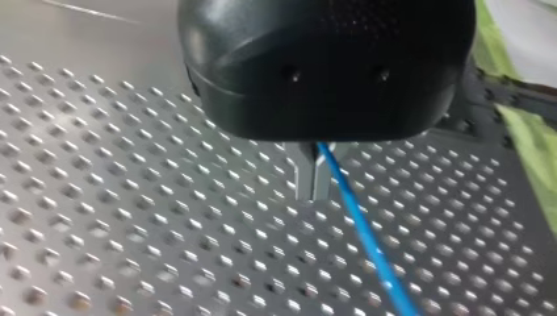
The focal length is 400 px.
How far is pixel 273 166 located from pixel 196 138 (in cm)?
5.7

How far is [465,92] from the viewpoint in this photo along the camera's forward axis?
1.274 feet

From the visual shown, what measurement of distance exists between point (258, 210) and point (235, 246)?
0.030 metres

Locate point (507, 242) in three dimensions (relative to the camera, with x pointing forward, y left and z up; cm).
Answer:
(29.4, -16.5, -5.3)

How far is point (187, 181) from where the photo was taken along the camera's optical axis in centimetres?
25.6

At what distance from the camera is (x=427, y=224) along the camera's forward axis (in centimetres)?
28.5

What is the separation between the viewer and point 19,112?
0.823 feet

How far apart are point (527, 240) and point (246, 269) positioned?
0.217m

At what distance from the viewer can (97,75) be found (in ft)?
0.931

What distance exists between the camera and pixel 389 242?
268 mm

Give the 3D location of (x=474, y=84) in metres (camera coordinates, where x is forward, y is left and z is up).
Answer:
(0.401, -0.192, 0.085)

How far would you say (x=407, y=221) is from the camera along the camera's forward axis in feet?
0.924

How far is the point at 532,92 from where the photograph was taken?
1.380ft

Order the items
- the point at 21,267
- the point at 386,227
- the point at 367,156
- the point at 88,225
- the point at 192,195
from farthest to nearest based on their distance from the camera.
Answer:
the point at 367,156 → the point at 386,227 → the point at 192,195 → the point at 88,225 → the point at 21,267

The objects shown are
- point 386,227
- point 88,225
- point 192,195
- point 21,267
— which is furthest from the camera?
point 386,227

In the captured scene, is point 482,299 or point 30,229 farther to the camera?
point 482,299

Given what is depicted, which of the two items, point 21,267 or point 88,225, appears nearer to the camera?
point 21,267

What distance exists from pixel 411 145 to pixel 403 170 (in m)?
0.030

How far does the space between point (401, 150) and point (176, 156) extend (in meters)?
0.175

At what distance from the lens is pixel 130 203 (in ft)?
0.775

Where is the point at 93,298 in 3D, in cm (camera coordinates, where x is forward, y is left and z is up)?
(20.3, 9.6, -6.4)

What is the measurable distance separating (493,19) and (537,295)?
36.1 centimetres

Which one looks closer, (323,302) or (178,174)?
(323,302)
